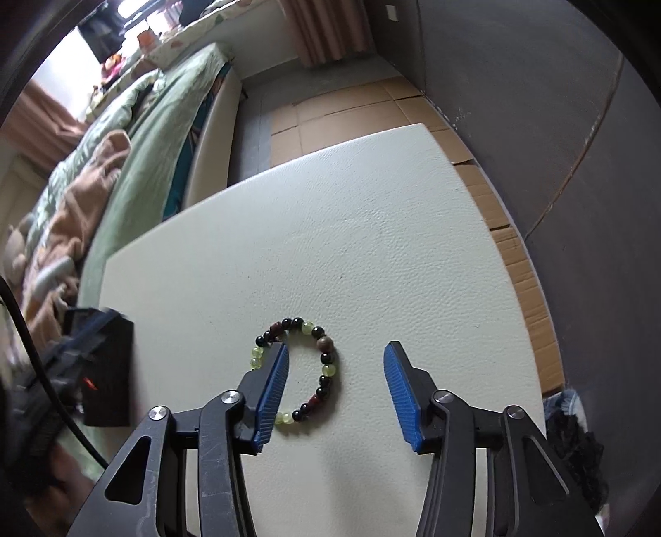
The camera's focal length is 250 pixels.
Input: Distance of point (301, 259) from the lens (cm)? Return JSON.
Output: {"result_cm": 17.6}
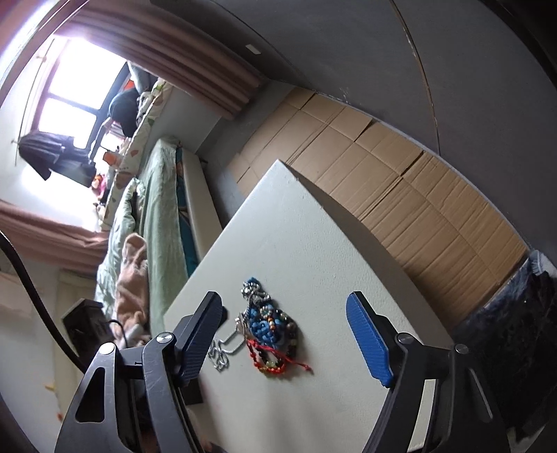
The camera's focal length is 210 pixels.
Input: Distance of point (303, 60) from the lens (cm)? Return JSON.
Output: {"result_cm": 64.2}
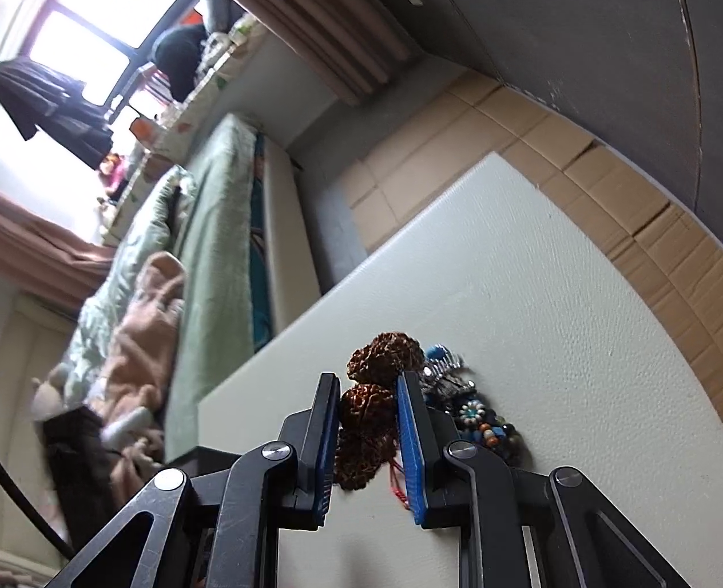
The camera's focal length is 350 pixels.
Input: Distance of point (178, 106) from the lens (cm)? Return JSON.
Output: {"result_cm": 154.3}
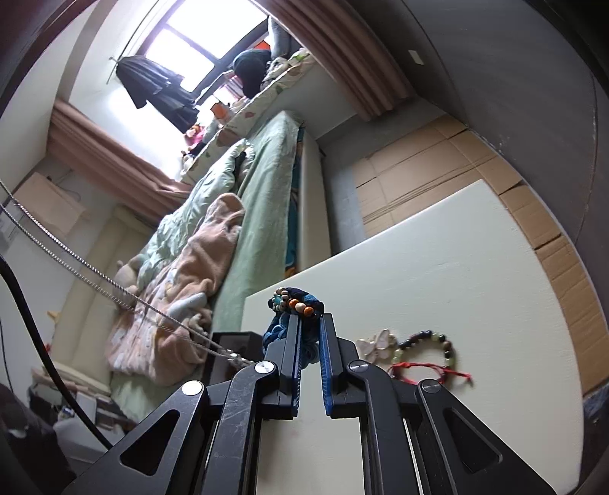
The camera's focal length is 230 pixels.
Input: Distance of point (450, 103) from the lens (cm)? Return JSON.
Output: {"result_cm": 80.2}
